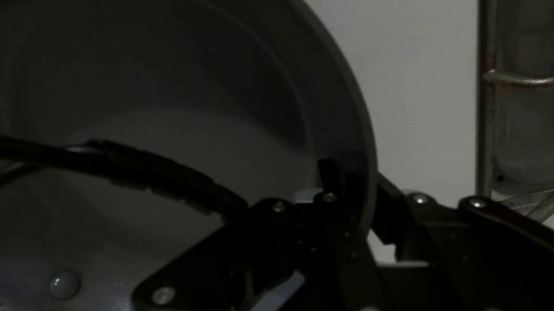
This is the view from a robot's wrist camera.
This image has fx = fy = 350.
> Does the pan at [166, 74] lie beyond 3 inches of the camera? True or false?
True
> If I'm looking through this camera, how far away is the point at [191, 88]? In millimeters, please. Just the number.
180
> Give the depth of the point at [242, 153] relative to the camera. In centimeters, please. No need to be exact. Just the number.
19
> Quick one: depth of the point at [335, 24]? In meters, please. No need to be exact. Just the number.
0.20
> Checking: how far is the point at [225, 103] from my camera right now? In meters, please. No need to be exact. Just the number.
0.18
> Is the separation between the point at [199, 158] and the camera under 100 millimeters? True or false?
False
